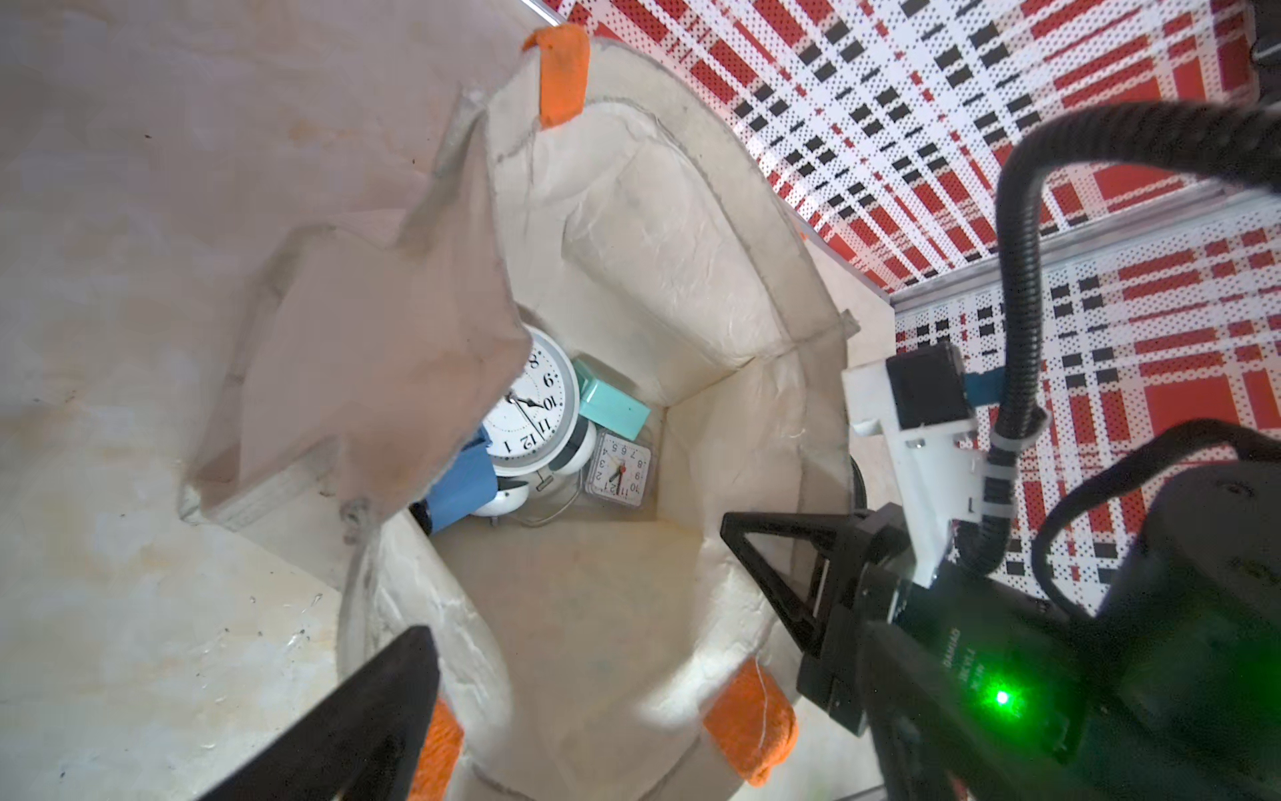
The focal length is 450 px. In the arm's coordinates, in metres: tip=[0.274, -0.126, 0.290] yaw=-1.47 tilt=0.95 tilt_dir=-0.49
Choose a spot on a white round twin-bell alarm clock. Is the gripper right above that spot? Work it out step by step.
White round twin-bell alarm clock: at (534, 416)
Where the gripper would land: (399, 568)
Error right in the image ≈ 0.067 m
Error up in the image ≈ 0.099 m
Image right, in the arm's axes = (cos(yaw), sin(yaw)) = (cos(-1.47), sin(-1.47)) = (0.101, -0.995)
Image up, in the arm's axes = (-sin(yaw), cos(yaw)) = (0.995, 0.101)
Move = error right · image right + error up · image up = 0.067 · (0.101, -0.995) + 0.099 · (0.995, 0.101) = (0.105, -0.057) m
New position = tip + move = (0.274, -0.126) + (0.105, -0.057) = (0.379, -0.183) m
Distance to move = √(0.105² + (-0.057)²) = 0.119 m
Lined up (within 0.02 m)? 0.119 ≥ 0.02, so no
